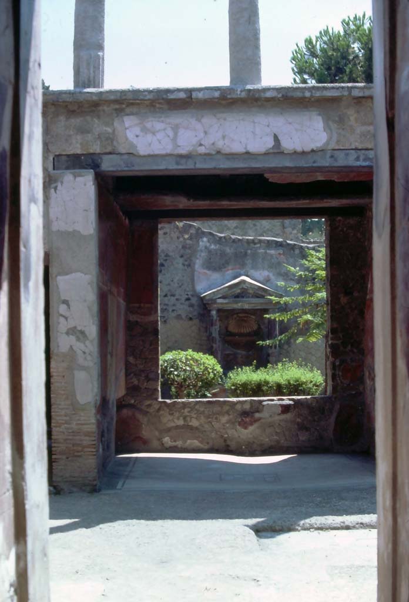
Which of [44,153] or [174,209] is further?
[174,209]

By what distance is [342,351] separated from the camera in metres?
8.08

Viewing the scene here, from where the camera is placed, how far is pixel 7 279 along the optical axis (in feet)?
6.38

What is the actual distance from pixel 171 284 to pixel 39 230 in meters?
15.4

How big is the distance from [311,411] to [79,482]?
125 inches

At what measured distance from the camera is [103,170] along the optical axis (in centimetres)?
584

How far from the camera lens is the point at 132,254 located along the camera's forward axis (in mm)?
8148

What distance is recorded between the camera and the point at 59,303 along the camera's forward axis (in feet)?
18.8

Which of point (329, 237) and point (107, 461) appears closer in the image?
point (107, 461)

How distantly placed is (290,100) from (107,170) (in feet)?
5.18

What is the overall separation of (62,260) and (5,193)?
3868mm

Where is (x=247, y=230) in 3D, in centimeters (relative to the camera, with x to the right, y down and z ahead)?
(150, -250, 2552)

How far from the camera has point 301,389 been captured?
11.1 metres

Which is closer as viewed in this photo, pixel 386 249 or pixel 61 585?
pixel 386 249

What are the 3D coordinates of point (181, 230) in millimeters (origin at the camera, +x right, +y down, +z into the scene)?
(-542, -1684, 17328)

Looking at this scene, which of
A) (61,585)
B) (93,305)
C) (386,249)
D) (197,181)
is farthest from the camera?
(197,181)

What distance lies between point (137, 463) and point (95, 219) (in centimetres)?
254

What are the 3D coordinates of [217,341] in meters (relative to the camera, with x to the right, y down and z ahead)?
(0.31, 1.00, 17.72)

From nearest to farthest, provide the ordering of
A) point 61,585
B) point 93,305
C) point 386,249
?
point 386,249, point 61,585, point 93,305

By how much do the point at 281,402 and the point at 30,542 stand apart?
240 inches

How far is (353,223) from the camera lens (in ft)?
26.7

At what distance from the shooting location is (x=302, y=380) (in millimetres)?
11242

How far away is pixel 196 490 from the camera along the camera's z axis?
5816 mm
